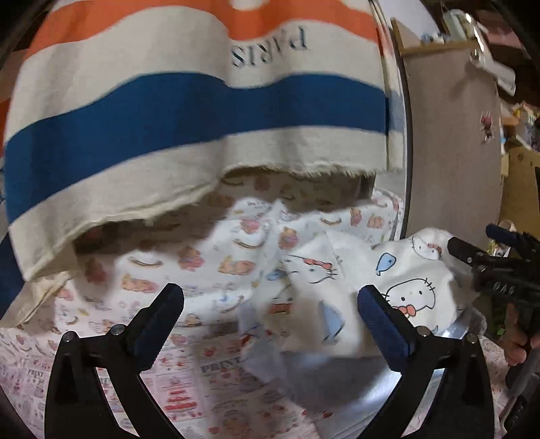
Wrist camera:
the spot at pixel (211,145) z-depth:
0.171 m
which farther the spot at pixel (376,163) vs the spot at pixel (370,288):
The spot at pixel (376,163)
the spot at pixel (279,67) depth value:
0.197 m
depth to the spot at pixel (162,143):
0.133 m
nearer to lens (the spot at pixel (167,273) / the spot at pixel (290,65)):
The spot at pixel (290,65)
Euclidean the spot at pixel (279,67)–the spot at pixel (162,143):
0.170 m
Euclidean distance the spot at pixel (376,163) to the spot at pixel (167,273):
0.304 m
